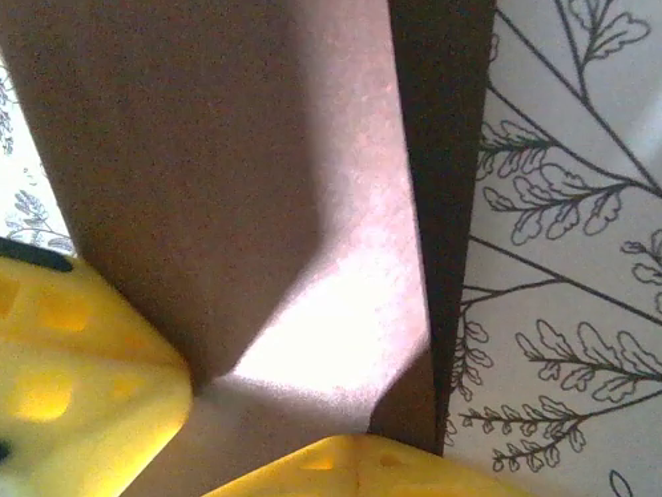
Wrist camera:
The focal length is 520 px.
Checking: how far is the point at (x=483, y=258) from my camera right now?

around 0.068 meters

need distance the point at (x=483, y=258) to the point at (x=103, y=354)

around 0.077 meters

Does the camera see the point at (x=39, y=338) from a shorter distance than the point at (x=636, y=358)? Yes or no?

no

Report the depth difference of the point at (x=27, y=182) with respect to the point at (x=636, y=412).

around 0.087 meters

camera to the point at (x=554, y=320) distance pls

around 0.064 meters

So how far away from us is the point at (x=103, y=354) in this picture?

around 0.103 meters

